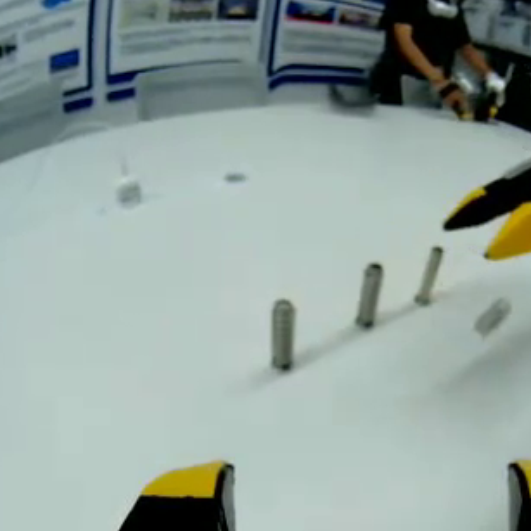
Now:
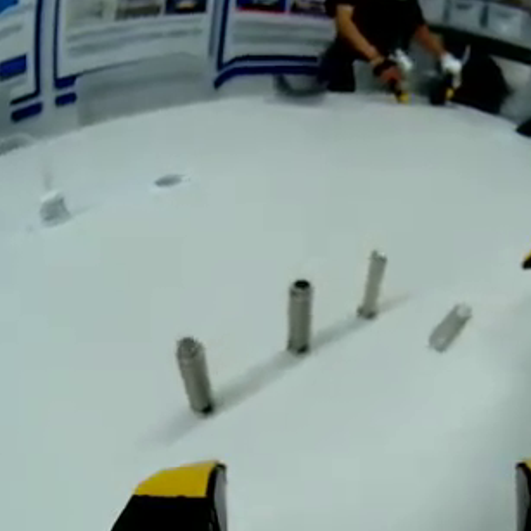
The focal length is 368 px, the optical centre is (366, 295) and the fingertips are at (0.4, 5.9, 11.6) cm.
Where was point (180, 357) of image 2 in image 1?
[275, 314]
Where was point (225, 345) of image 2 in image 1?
[301, 316]
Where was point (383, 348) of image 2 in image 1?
[435, 333]
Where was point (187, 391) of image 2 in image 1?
[273, 347]
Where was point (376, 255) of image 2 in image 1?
[435, 248]
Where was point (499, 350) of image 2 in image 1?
out of view
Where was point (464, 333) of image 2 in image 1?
[504, 325]
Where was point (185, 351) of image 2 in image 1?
[280, 310]
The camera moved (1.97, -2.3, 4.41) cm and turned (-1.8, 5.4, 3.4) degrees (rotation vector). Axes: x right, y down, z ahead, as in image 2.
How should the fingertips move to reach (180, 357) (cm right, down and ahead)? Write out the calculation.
Same point in image 1: (275, 314)
Lens distortion: too large to triangulate
Depth ≈ 16.8 cm
Right of the camera ≈ -9.4 cm
Down from the camera ≈ 3.1 cm
Offset = (right, down, depth) - fingertips = (-9.4, 3.1, 16.8) - (0.4, 5.9, 11.6) = (-9.8, -2.8, 5.2) cm
Would closing now pinch that exact spot? no
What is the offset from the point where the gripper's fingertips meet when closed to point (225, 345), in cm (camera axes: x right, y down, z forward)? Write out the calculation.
Same point in image 1: (301, 316)
Lens distortion: too large to triangulate
Depth ≈ 24.8 cm
Right of the camera ≈ -10.0 cm
Down from the camera ≈ 3.5 cm
Offset = (right, down, depth) - fingertips = (-10.0, 3.5, 24.8) - (0.4, 5.9, 11.6) = (-10.4, -2.4, 13.2) cm
Would closing now pinch that exact spot? no
